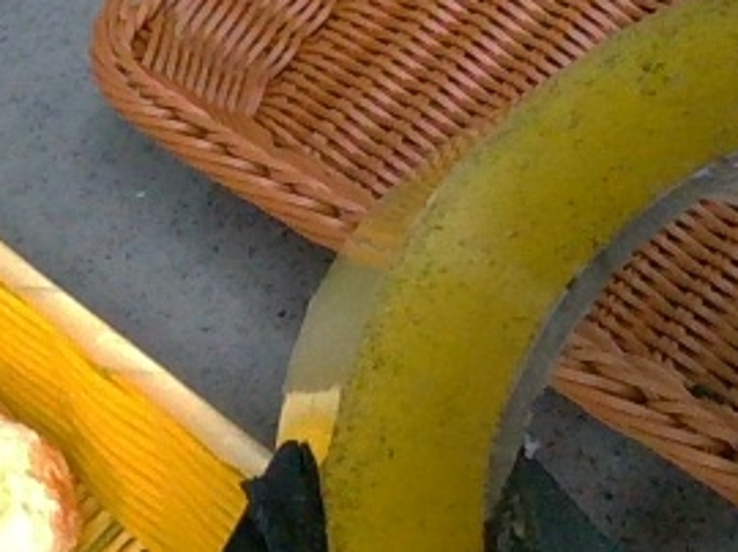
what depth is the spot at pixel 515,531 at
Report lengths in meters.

About 0.088m.

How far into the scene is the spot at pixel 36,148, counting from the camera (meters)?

About 0.388m.

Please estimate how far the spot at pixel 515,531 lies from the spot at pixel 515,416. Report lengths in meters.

I get 0.012m.

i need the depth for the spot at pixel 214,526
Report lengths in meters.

Its depth is about 0.281m.

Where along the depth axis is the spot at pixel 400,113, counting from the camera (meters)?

0.363m, roughly.

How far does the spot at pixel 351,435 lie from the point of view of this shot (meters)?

Depth: 0.094m.

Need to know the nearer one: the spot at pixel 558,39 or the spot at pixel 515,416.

Pretty sure it's the spot at pixel 515,416.

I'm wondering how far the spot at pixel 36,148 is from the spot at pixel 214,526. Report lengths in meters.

It comes to 0.174m.

